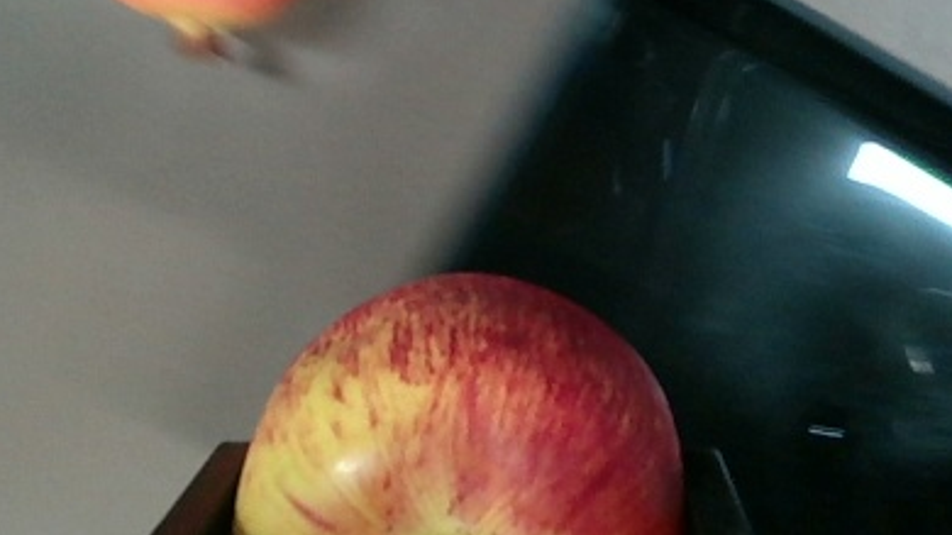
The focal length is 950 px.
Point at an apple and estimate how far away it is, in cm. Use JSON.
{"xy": [462, 514], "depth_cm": 12.9}
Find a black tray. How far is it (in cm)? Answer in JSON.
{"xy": [909, 294], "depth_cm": 37.0}
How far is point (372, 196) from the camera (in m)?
0.384
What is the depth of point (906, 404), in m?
0.378
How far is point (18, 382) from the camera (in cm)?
41.0
